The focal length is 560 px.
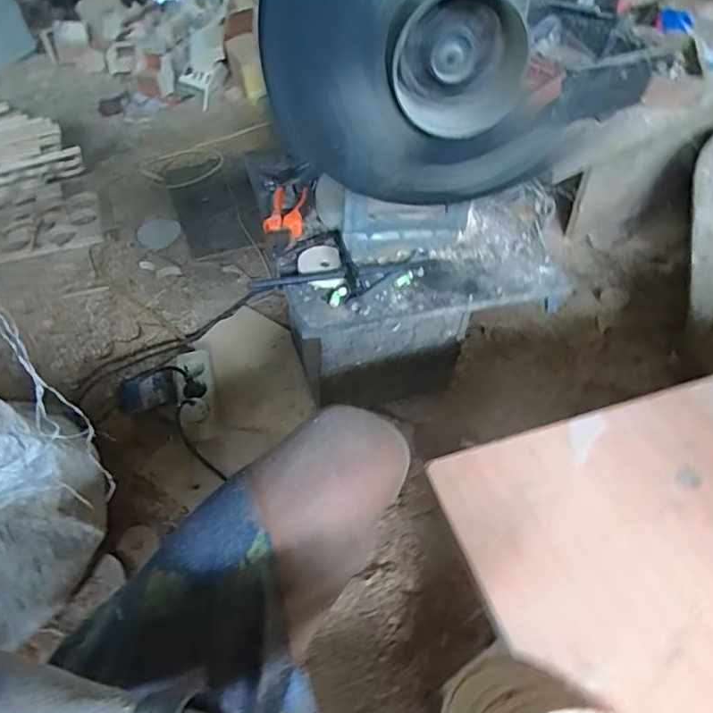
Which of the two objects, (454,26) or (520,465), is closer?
(454,26)

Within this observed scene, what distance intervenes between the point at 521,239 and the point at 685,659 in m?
0.480

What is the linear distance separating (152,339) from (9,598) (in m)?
0.549

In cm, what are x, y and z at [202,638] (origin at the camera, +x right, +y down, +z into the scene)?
(-10.9, 19.9, 38.4)

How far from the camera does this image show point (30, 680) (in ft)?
0.936

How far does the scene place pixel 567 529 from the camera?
447 millimetres

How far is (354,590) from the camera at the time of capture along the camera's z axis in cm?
71.1

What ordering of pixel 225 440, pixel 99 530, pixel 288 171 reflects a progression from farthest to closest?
pixel 225 440 → pixel 288 171 → pixel 99 530

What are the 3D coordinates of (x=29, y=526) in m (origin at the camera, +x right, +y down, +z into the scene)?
(-0.360, 0.187, 0.587)

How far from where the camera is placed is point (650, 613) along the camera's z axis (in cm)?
41.1

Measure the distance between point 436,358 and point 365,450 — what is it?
0.475 m

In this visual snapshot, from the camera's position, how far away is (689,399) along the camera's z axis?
0.524 metres

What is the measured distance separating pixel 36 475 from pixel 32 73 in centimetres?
235.9

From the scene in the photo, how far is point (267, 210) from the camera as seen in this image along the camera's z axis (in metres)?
0.730

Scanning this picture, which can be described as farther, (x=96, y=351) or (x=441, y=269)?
(x=96, y=351)

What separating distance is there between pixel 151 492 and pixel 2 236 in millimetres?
880

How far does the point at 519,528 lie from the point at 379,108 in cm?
35.8

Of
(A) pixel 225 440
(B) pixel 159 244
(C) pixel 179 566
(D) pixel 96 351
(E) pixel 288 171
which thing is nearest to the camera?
(C) pixel 179 566

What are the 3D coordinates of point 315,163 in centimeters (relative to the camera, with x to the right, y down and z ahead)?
(-6.1, -28.5, 82.1)

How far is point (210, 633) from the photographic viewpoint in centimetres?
38.5

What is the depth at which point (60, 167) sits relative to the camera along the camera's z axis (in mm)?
1403

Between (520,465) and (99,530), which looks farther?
(99,530)

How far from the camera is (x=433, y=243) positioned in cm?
67.2
